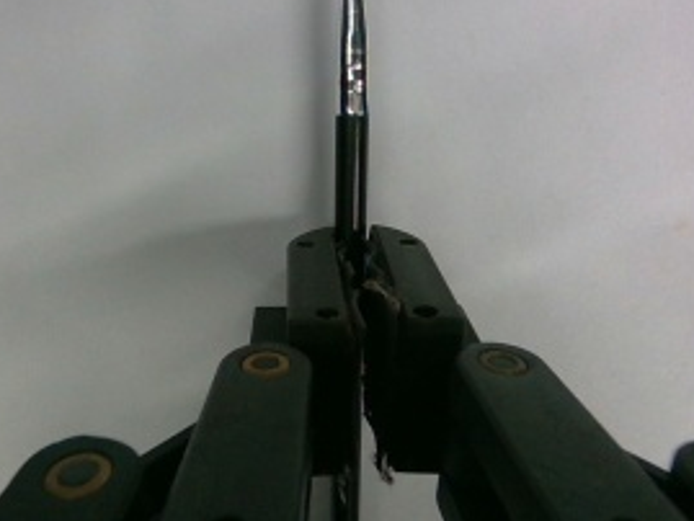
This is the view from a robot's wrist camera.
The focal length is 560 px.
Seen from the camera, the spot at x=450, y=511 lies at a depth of 78 mm.
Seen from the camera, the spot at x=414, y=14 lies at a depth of 109 mm.
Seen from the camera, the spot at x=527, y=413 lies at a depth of 65 mm.
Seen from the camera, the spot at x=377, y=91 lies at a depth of 111 mm.
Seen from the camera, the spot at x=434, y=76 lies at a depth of 111 mm.
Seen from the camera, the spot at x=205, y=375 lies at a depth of 116 mm.
